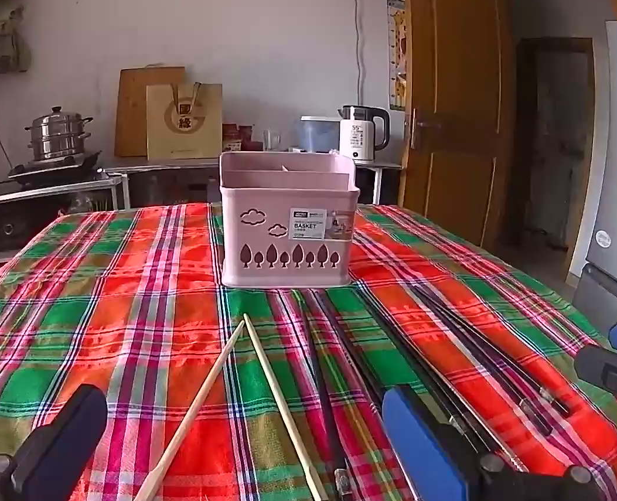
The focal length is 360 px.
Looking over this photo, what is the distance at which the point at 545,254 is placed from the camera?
2.999 meters

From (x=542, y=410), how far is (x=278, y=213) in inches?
12.30

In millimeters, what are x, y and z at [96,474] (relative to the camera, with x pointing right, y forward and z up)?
(-114, 146, -124)

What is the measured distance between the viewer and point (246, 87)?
63.05 inches

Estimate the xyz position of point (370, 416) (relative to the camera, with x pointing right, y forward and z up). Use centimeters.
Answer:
(4.6, 22.5, -11.1)

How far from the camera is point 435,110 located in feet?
4.793

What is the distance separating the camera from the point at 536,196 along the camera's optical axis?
10.208 ft

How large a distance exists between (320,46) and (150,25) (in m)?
0.839

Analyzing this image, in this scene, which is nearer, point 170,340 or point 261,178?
point 170,340

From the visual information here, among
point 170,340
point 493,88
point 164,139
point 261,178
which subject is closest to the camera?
point 170,340

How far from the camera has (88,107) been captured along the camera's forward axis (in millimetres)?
1385

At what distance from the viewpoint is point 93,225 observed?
0.556m

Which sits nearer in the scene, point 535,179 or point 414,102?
point 414,102

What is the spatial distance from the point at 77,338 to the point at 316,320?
0.221m

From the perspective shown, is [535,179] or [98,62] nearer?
[98,62]

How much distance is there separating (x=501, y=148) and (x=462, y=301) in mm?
1722

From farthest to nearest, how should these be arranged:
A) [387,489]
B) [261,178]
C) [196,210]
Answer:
[196,210] > [261,178] > [387,489]

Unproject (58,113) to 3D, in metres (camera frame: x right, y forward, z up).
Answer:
(-0.966, 1.116, 0.589)

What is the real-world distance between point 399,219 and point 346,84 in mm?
1306

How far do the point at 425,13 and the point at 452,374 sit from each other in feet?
5.223

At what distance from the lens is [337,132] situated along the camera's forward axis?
1555 mm

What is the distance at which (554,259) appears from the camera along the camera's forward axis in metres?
2.903

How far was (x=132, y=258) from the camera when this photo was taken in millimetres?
431
